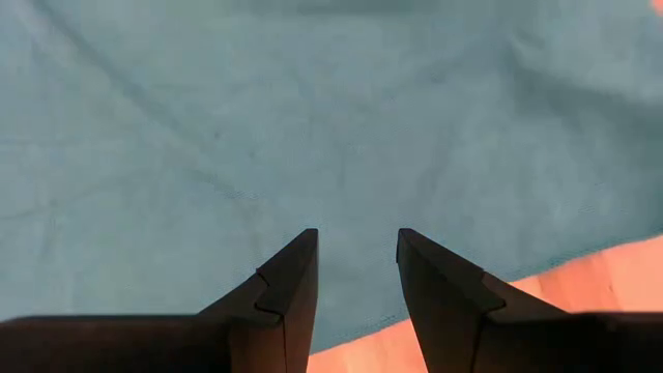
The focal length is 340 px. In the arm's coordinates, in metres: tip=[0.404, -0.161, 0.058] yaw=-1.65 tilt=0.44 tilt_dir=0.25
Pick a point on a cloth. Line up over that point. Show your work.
Cloth: at (222, 123)
Spot straight below the gripper: (369, 230)
Offset right in the image ~ -0.082 m
Offset up in the image ~ 0.059 m
Image right, in the arm's axes = (cos(yaw), sin(yaw)) = (cos(-1.65), sin(-1.65)) = (-0.079, -0.997)
Image up, in the arm's axes = (-sin(yaw), cos(yaw)) = (0.997, -0.079)
Move = offset right * image right + offset up * image up = -0.082 * (-0.079, -0.997) + 0.059 * (0.997, -0.079) = (0.065, 0.077) m
Goal = tip + move = (0.404, -0.161) + (0.065, 0.077) = (0.469, -0.084) m
Distance to move = sqrt(0.065**2 + 0.077**2) = 0.101 m
Lined up already (within 0.02 m)? 0.101 >= 0.02, so no
